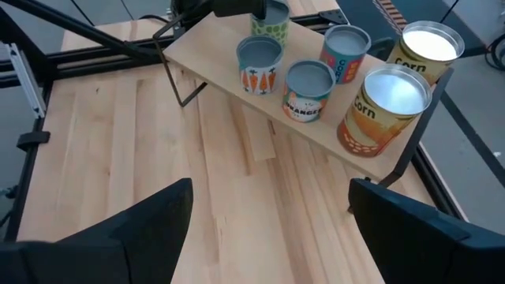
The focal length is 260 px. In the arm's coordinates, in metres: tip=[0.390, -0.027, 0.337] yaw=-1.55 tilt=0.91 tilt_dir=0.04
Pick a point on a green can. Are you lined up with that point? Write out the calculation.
Green can: pixel (271, 22)
Going straight down, the gripper lands at: (262, 271)
Offset right in the picture ≈ 0.018 m
Offset up in the picture ≈ 0.319 m
Picture right, in the arm's axes = (cos(yaw), sin(yaw)) = (cos(-1.55), sin(-1.55)) = (0.021, -1.000)
Picture up, in the arm's axes = (-sin(yaw), cos(yaw)) = (1.000, 0.021)
Move = offset right × picture right + offset up × picture up = 0.018 × (0.021, -1.000) + 0.319 × (1.000, 0.021) = (0.319, -0.011) m
Target = tip + move = (0.390, -0.027) + (0.319, -0.011) = (0.709, -0.038) m
Length of the move = √(0.319² + (-0.011)²) = 0.319 m
Lined up (within 0.02 m)? 0.319 ≥ 0.02, so no
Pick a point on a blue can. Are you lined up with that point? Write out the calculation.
Blue can: pixel (346, 52)
Going straight down, the gripper lands at: (262, 271)
Offset right in the picture ≈ 0.117 m
Offset up in the picture ≈ 0.251 m
Picture right, in the arm's axes = (cos(yaw), sin(yaw)) = (cos(-1.55), sin(-1.55)) = (0.021, -1.000)
Picture up, in the arm's axes = (-sin(yaw), cos(yaw)) = (1.000, 0.021)
Move = offset right × picture right + offset up × picture up = 0.117 × (0.021, -1.000) + 0.251 × (1.000, 0.021) = (0.253, -0.112) m
Target = tip + move = (0.390, -0.027) + (0.253, -0.112) = (0.643, -0.139) m
Length of the move = √(0.253² + (-0.112)²) = 0.277 m
Lined up (within 0.02 m)? 0.277 ≥ 0.02, so no
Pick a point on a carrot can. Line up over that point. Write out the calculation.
Carrot can: pixel (260, 65)
Going straight down, the gripper lands at: (262, 271)
Offset right in the picture ≈ 0.000 m
Offset up in the picture ≈ 0.234 m
Picture right, in the arm's axes = (cos(yaw), sin(yaw)) = (cos(-1.55), sin(-1.55)) = (0.021, -1.000)
Picture up, in the arm's axes = (-sin(yaw), cos(yaw)) = (1.000, 0.021)
Move = offset right × picture right + offset up × picture up = 0.000 × (0.021, -1.000) + 0.234 × (1.000, 0.021) = (0.234, 0.005) m
Target = tip + move = (0.390, -0.027) + (0.234, 0.005) = (0.624, -0.022) m
Length of the move = √(0.234² + 0.005²) = 0.234 m
Already lined up (within 0.02 m)? 0.234 ≥ 0.02, so no
